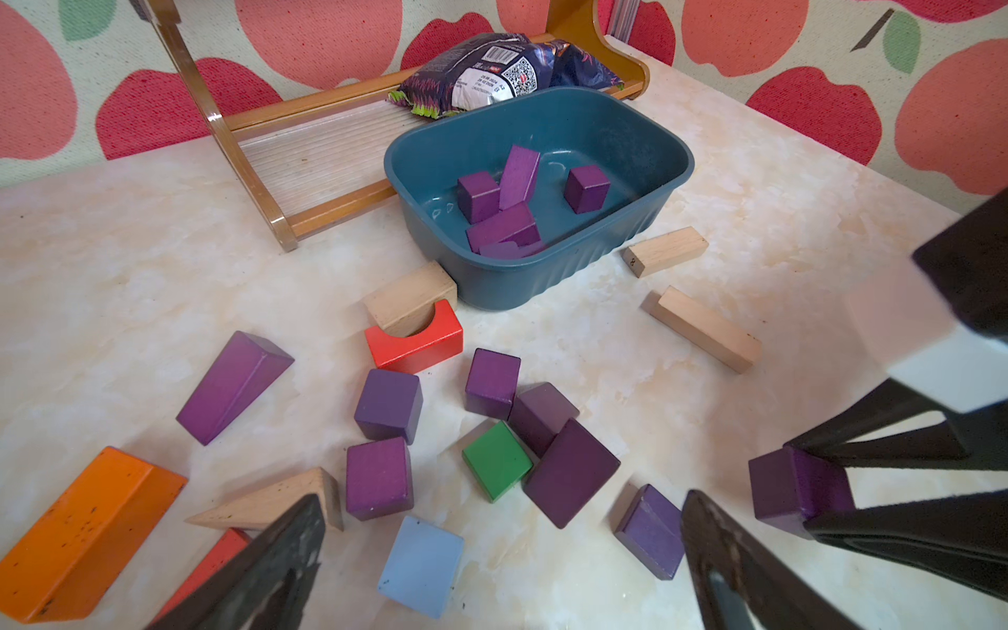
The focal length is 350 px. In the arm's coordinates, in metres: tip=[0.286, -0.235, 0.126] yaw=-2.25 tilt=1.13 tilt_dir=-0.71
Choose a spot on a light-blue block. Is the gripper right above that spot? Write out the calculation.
Light-blue block: pixel (418, 576)
Where the gripper would land: (481, 552)
Offset right in the picture: about -0.028 m
Offset up in the picture: about -0.011 m
Picture right, in the arm's axes = (cos(yaw), sin(yaw)) = (cos(-2.25), sin(-2.25)) = (-0.628, -0.778)
Picture up, in the arm's axes = (-sin(yaw), cos(yaw)) = (0.778, -0.628)
Move = offset right * picture right + offset up * picture up = -0.028 * (-0.628, -0.778) + (-0.011) * (0.778, -0.628) = (0.009, 0.029) m
Target = tip + move = (0.286, -0.235) + (0.009, 0.029) = (0.295, -0.206) m
Distance to move = sqrt(0.009^2 + 0.029^2) = 0.030 m
Lined up (within 0.02 m)? 0.030 >= 0.02, so no
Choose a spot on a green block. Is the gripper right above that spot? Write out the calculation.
Green block: pixel (495, 455)
Where the gripper would land: (481, 552)
Offset right in the picture: about 0.006 m
Offset up in the picture: about 0.042 m
Picture right, in the arm's axes = (cos(yaw), sin(yaw)) = (cos(-2.25), sin(-2.25)) = (-0.628, -0.778)
Picture up, in the arm's axes = (-sin(yaw), cos(yaw)) = (0.778, -0.628)
Move = offset right * picture right + offset up * picture up = 0.006 * (-0.628, -0.778) + 0.042 * (0.778, -0.628) = (0.029, -0.031) m
Target = tip + move = (0.286, -0.235) + (0.029, -0.031) = (0.315, -0.266) m
Distance to move = sqrt(0.029^2 + (-0.031)^2) = 0.042 m
Lined up (within 0.02 m)? 0.042 >= 0.02, so no
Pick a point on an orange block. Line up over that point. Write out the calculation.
Orange block: pixel (127, 502)
Where the gripper would land: (481, 552)
Offset right in the picture: about -0.166 m
Offset up in the picture: about 0.015 m
Picture right, in the arm's axes = (cos(yaw), sin(yaw)) = (cos(-2.25), sin(-2.25)) = (-0.628, -0.778)
Picture up, in the arm's axes = (-sin(yaw), cos(yaw)) = (0.778, -0.628)
Move = offset right * picture right + offset up * picture up = -0.166 * (-0.628, -0.778) + 0.015 * (0.778, -0.628) = (0.116, 0.120) m
Target = tip + move = (0.286, -0.235) + (0.116, 0.120) = (0.402, -0.115) m
Distance to move = sqrt(0.116^2 + 0.120^2) = 0.167 m
Lined up before moving (within 0.02 m)? 0.167 >= 0.02, so no
